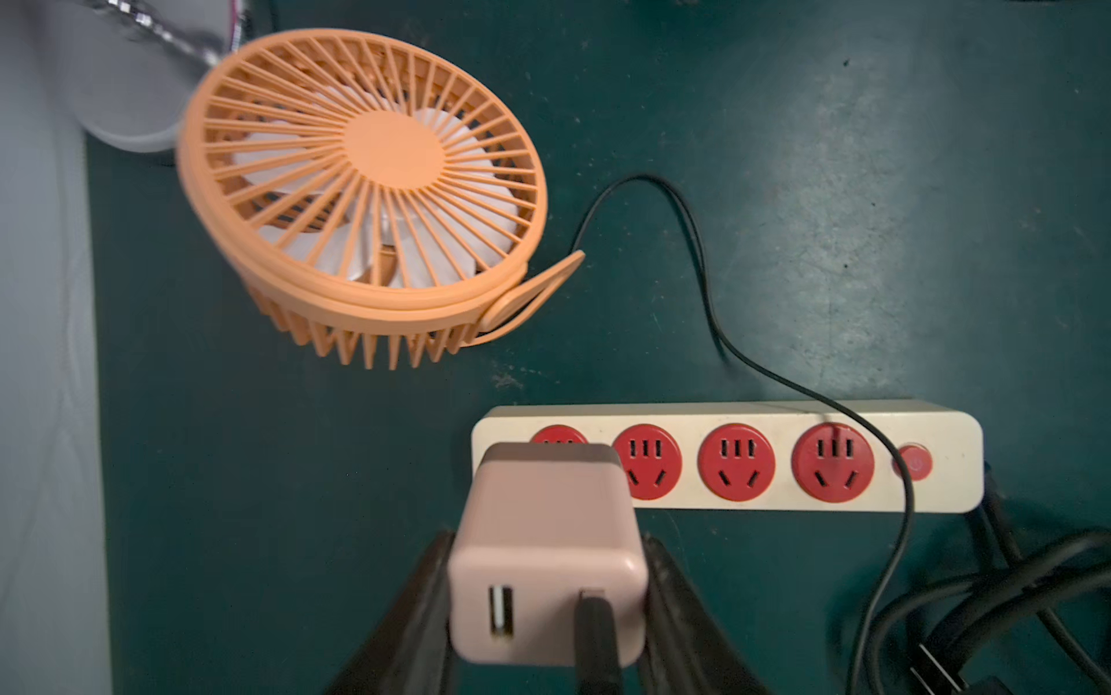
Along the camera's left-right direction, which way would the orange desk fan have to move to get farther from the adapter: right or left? Left.
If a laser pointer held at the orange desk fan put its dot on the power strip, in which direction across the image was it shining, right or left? Right.
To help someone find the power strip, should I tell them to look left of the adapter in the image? No.
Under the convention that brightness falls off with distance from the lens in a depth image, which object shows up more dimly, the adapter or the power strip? The power strip.
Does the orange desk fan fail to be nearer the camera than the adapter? Yes.
